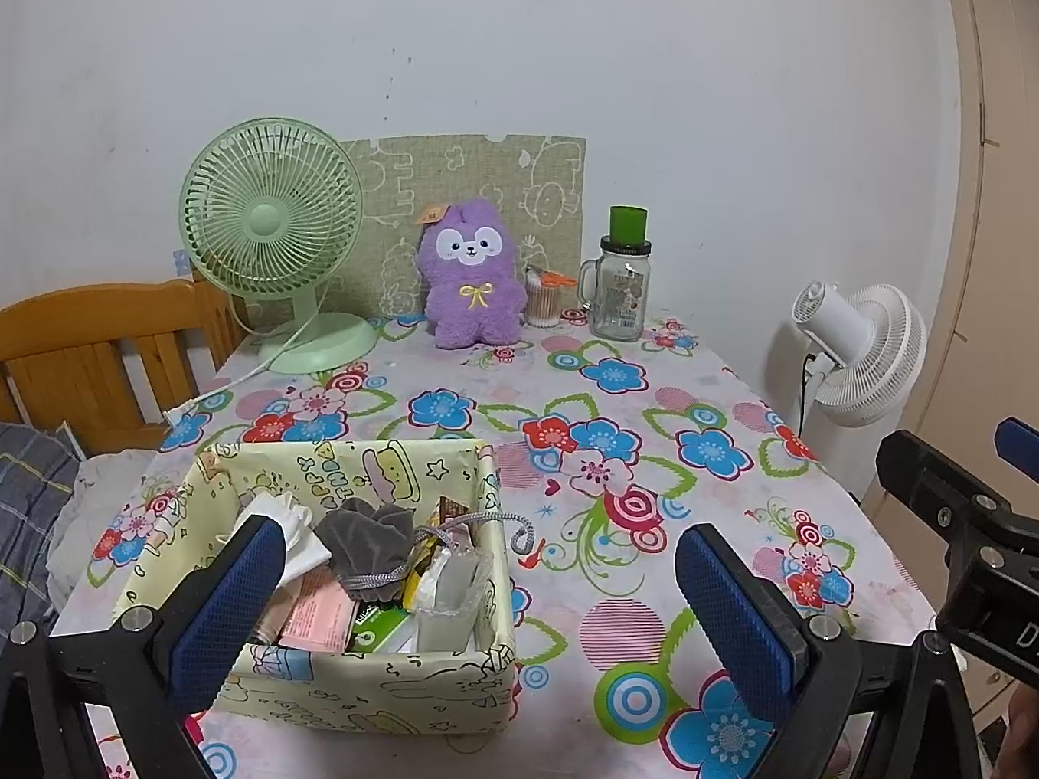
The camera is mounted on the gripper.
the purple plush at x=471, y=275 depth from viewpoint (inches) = 24.1
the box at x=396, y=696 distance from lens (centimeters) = 17.3
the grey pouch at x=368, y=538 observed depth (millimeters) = 233
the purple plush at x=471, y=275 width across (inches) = 5.0
